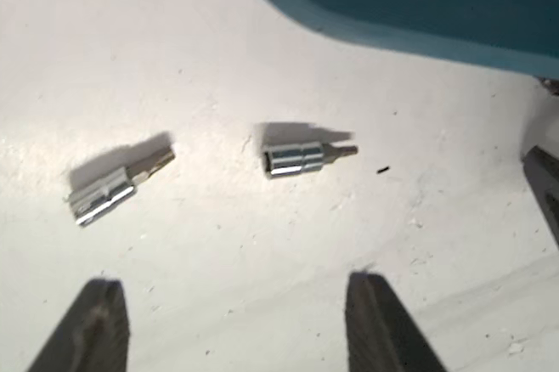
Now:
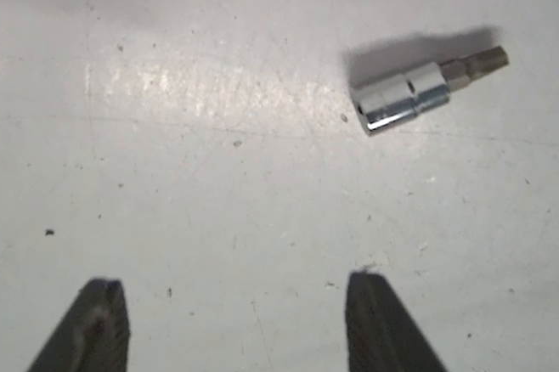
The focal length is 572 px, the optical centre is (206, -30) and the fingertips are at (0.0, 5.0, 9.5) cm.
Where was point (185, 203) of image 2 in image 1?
out of view
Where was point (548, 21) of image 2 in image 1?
[201, 113]
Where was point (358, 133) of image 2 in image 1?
[79, 211]
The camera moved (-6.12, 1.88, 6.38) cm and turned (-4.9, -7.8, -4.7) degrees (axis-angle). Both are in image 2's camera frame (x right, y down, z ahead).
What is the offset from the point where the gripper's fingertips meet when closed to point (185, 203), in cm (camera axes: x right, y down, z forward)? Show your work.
In image 1: out of view, so can't triangulate
Estimated depth ≈ 15.0 cm
Right of the camera ≈ -0.6 cm
Down from the camera ≈ 5.7 cm
Offset = (right, down, depth) − fingertips = (-0.6, 5.7, 15.0) − (0.0, 5.0, 9.5) = (-0.6, 0.7, 5.5) cm
Between the fingers? no
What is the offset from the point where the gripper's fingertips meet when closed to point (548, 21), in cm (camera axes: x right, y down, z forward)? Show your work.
In image 1: (201, 113)
Lens distortion: small
Without the rotation = (201, 113) rotated by (4.9, 7.8, 4.7) degrees = (269, 65)
Parallax in x = 269 − 548 = -279 px
Pixels from centre = 269 − 206 = 63 px
Depth = (focal length × move right − pixels from centre × move ahead) ÷ parallax = (572 × (-6.12) − 63 × 6.38) ÷ (-279) = (-3500.64 − 401.94) ÷ (-279) = -3902.58 ÷ (-279) = 14.0 cm
Right of the camera = (x − centre x) × depth ÷ focal length = (548 − 206) × 14.0 ÷ 572 = 8.4 cm
Down from the camera = (y − centre y) × depth ÷ focal length = (21 − (-30)) × 14.0 ÷ 572 = 1.2 cm
Offset = (right, down, depth) − fingertips = (8.4, 1.2, 14.0) − (0.0, 5.0, 9.5) = (8.4, -3.8, 4.5) cm
Between the fingers? no
